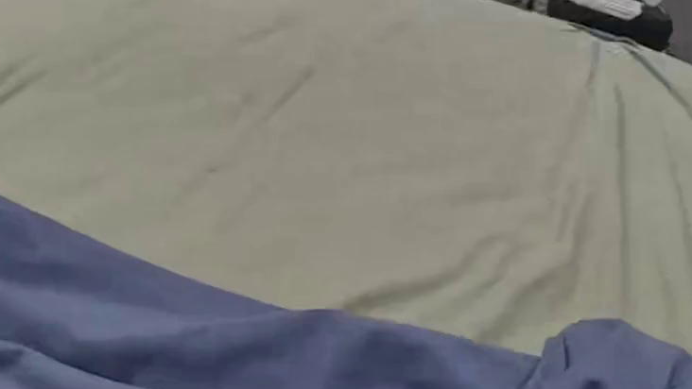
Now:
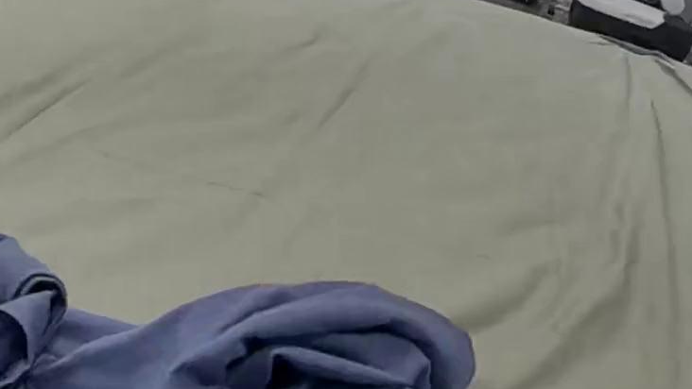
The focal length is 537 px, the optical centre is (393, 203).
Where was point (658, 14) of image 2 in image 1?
[636, 5]
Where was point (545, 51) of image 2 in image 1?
[510, 38]
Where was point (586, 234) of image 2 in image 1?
[537, 209]
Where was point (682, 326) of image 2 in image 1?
[632, 297]
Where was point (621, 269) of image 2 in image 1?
[571, 242]
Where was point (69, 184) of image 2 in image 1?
[29, 163]
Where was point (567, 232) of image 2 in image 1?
[517, 207]
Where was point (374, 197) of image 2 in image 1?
[324, 173]
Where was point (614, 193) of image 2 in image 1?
[570, 170]
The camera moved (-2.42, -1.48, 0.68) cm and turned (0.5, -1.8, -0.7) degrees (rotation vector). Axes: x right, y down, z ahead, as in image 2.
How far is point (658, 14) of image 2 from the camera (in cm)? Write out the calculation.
Match in image 1: (636, 5)
Lens distortion: too large to triangulate
Depth ≈ 257.9 cm
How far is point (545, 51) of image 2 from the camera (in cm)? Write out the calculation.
Match in image 1: (510, 38)
Lens distortion: too large to triangulate
Depth ≈ 80.6 cm
